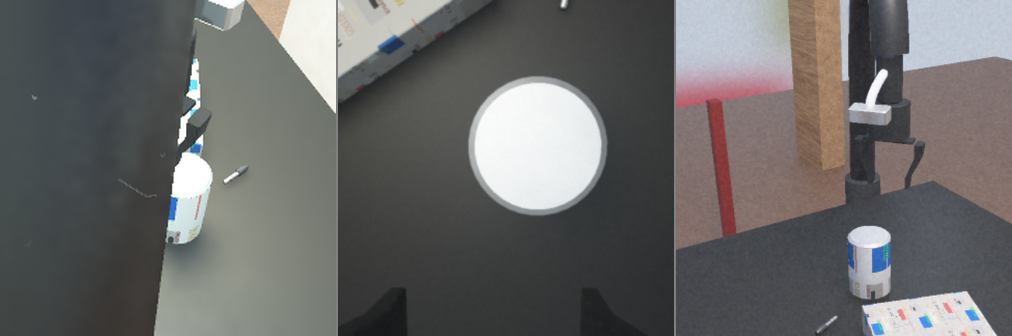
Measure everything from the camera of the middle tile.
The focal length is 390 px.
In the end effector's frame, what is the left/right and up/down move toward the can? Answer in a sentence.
The gripper is lined up with the can once it moves 1.8 cm right and 5.5 cm up.
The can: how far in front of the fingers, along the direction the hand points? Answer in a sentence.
Ignoring sideways offset, the can is ahead of the fingertips along the tool axis by 7.5 cm.
